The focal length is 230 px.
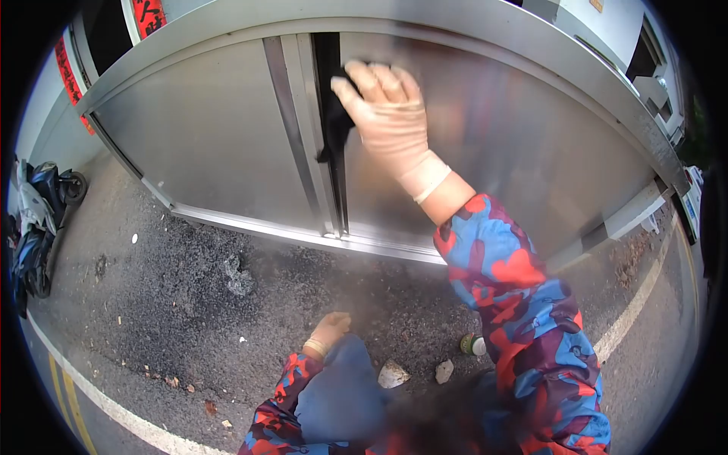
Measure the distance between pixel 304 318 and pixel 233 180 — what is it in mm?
667

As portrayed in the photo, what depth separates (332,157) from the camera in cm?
35.1

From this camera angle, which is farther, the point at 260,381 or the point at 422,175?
the point at 260,381

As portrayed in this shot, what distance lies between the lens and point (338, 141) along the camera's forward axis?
318 mm

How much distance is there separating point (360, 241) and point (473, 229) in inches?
16.94

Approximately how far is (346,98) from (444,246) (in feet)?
0.66

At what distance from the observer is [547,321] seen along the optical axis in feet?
0.55

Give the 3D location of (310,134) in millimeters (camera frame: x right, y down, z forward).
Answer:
(-76, -131, 310)

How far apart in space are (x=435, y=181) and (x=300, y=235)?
483mm

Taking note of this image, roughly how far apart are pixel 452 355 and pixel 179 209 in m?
1.13

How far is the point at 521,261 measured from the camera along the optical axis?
0.705 feet

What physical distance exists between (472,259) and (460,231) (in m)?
0.04

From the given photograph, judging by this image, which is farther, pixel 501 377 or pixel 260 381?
pixel 260 381

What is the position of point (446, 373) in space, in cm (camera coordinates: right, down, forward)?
(27.2, 48.1, 60.8)

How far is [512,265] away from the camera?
0.713 feet

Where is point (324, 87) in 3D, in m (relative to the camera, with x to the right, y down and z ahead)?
(-0.048, -0.170, 0.246)

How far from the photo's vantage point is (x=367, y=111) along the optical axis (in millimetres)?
218

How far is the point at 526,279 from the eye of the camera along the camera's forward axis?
20.7 cm

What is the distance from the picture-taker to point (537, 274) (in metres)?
0.21

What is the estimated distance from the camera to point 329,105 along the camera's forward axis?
26.5 cm
